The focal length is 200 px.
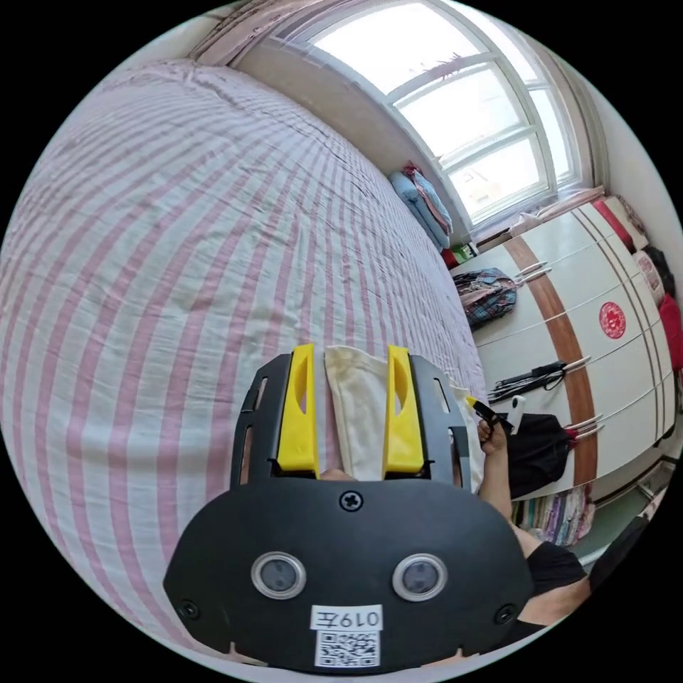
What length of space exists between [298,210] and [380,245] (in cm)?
31.8

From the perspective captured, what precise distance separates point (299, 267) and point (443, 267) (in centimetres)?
155.1

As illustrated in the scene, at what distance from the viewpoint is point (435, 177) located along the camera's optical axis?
1630 mm

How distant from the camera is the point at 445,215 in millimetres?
1486

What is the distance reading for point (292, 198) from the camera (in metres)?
0.361

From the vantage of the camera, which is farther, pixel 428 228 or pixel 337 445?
pixel 428 228

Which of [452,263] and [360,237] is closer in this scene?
[360,237]

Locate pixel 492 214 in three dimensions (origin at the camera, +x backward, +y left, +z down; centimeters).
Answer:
(-217.0, -230.2, -203.1)

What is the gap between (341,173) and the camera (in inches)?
24.87

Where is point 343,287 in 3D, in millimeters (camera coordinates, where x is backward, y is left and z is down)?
(-373, 1, -113)

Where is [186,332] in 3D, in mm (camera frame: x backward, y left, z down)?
(-156, 152, -13)

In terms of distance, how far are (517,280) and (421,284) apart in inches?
80.15

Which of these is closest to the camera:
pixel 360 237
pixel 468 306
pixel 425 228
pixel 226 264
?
pixel 226 264

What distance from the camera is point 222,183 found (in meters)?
0.229

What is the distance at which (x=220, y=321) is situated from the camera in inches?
7.38

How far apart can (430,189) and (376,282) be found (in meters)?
1.648

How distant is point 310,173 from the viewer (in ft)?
1.501

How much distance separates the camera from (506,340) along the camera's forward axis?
1.777m

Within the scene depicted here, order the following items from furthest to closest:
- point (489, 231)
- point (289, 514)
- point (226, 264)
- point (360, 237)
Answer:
point (489, 231)
point (360, 237)
point (226, 264)
point (289, 514)

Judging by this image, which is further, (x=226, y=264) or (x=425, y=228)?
(x=425, y=228)

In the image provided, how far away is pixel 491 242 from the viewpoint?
2239mm

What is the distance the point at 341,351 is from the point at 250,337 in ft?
0.431

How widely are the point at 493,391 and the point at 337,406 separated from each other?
2.199m
